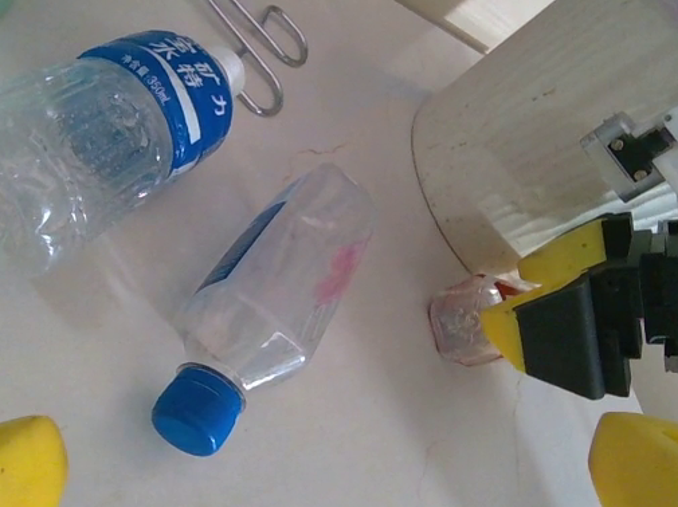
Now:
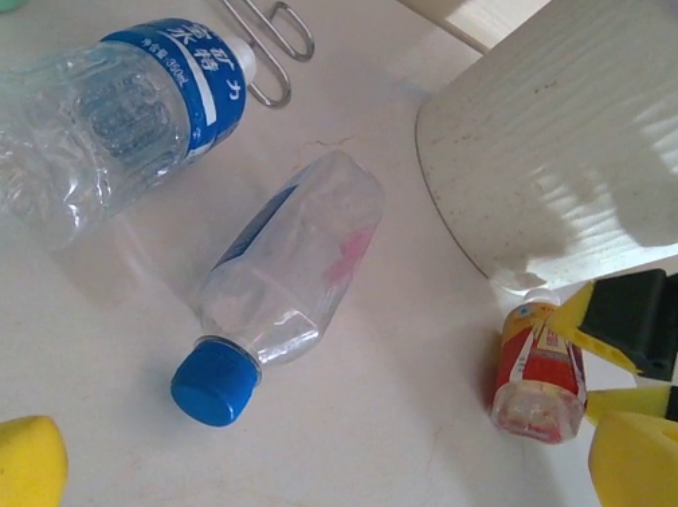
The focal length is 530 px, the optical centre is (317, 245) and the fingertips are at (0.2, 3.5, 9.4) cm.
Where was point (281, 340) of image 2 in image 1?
[266, 365]
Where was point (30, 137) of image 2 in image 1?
out of view
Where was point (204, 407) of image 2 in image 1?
[186, 437]
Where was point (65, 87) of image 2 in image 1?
[38, 111]
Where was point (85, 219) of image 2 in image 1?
[59, 248]
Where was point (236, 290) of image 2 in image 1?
[221, 314]
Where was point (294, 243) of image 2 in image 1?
[281, 264]
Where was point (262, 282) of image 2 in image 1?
[246, 306]
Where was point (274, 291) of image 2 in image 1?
[258, 316]
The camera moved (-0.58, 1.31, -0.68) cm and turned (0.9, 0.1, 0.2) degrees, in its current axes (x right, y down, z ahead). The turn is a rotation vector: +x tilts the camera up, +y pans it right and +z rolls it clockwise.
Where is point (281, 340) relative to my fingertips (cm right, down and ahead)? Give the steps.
Same point in image 1: (266, 365)
Lens distortion: small
Corrected for the turn = (266, 365) rotated by (-0.9, -0.1, -0.2) degrees = (265, 374)
Shift in y = 374 - 340 = 34 px
Pixels from centre = 374 - 245 = 129 px
Depth = (focal length · move down - pixels from centre · move ahead) / shift = (530 · 1.31 - 129 · (-0.68)) / 34 = (694.3 - (-87.72)) / 34 = 782.02 / 34 = 23.0 cm
Right of the camera = (x - centre x) · depth / focal length = (281 - 317) · 23.0 / 530 = -1.6 cm
Down from the camera = (y - centre y) · depth / focal length = (340 - 245) · 23.0 / 530 = 4.1 cm
Offset = (right, down, depth) - fingertips = (-1.6, 4.1, 23.0) - (0.2, 3.5, 9.4) = (-1.8, 0.6, 13.6) cm
Between the fingers? no
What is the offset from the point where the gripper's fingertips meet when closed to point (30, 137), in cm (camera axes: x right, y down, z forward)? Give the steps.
Same point in image 1: out of view, so can't triangulate
Depth by eye ≈ 16.5 cm
Right of the camera = (x - centre x) · depth / focal length = (30 - 317) · 16.5 / 530 = -8.9 cm
Down from the camera = (y - centre y) · depth / focal length = (137 - 245) · 16.5 / 530 = -3.4 cm
Offset = (right, down, depth) - fingertips = (-8.9, -3.4, 16.5) - (0.2, 3.5, 9.4) = (-9.1, -6.9, 7.1) cm
Between the fingers? no
